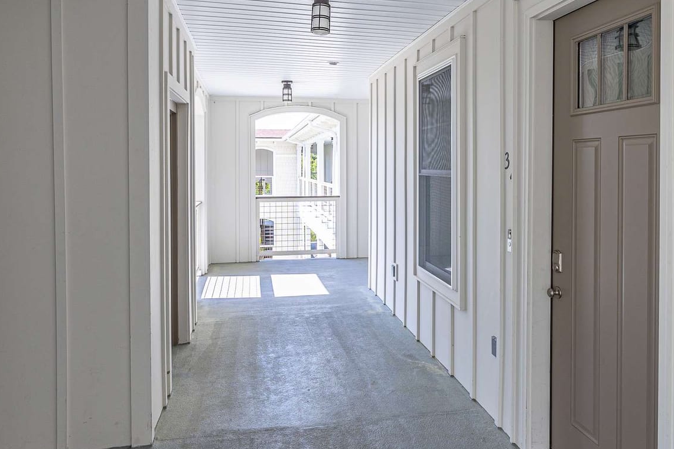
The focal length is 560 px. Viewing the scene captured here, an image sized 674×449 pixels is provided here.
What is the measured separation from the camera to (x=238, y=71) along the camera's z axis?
6156mm

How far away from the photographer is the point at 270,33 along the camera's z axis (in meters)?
4.42

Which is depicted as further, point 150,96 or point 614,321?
point 150,96

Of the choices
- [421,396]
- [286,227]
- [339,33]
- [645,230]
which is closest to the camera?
[645,230]

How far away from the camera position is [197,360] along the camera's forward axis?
14.2 ft

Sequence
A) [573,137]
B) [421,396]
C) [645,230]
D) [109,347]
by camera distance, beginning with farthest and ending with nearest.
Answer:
[421,396] → [109,347] → [573,137] → [645,230]

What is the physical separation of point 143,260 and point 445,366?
2.25 metres

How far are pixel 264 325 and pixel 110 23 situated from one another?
3.09 metres

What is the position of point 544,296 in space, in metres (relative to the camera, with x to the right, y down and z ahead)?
(1.04, 0.35, 2.81)

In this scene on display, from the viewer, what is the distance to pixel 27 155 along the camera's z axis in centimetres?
282

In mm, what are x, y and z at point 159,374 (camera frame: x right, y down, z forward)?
(-1013, 846, 3362)

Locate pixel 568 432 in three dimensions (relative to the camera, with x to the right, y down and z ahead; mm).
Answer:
(1116, 990, 2765)

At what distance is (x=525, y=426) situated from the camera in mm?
2928

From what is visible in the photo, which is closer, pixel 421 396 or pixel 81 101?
pixel 81 101

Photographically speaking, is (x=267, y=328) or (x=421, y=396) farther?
(x=267, y=328)

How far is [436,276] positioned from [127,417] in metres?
2.24

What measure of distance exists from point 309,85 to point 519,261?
4.87 meters

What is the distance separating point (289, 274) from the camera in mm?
7464

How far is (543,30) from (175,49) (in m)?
2.37

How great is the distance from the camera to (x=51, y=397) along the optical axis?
2.97m

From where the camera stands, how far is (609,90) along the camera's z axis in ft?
7.56

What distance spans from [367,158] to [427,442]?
593cm

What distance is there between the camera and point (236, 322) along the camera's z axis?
17.4ft
